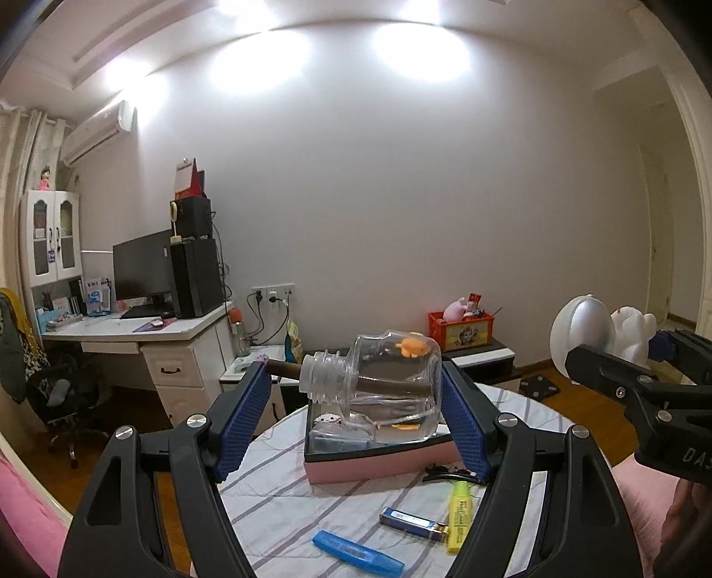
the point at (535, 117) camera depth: 1.3 m.
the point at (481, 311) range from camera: 1.5 m.
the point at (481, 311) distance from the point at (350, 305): 0.8 m.
